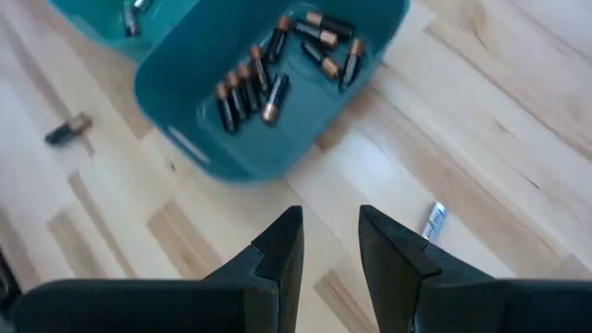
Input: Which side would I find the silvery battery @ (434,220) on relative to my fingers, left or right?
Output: right
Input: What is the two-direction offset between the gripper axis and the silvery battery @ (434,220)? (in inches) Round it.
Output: right: 4 inches and down: 3 inches
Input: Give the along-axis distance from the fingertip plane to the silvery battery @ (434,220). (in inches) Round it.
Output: around 5 inches
